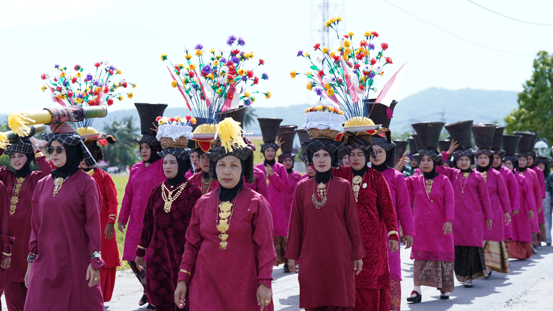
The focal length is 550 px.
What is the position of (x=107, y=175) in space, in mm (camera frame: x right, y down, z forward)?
(-2294, 274, 7398)

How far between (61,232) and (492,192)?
8.48 meters

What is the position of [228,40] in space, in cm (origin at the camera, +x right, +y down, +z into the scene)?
(-56, -133, 636)

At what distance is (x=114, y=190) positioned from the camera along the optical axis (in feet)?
24.2

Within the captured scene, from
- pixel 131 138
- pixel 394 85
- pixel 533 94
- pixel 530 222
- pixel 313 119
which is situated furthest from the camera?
pixel 131 138

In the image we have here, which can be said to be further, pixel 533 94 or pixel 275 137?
pixel 533 94

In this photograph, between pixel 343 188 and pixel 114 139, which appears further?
pixel 114 139

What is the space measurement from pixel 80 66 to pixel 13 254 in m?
2.97

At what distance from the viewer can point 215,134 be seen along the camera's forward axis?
585 centimetres

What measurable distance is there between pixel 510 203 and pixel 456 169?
8.82 ft

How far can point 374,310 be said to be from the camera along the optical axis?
18.9 feet

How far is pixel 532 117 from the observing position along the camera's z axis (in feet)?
119

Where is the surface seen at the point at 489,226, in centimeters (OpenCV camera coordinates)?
(367, 122, 944)

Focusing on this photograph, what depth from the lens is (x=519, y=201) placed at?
38.6ft

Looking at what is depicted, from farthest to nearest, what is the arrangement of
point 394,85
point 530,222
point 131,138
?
point 131,138 → point 530,222 → point 394,85

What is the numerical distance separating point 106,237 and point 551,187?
13031 mm

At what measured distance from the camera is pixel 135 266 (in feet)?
24.0

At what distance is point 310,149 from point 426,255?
372 cm

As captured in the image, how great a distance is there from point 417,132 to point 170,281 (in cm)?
483

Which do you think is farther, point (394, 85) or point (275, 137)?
point (275, 137)

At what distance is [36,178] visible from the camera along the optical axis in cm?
652

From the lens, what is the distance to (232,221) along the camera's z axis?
4.42 metres

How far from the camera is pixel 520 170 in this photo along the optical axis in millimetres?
13883
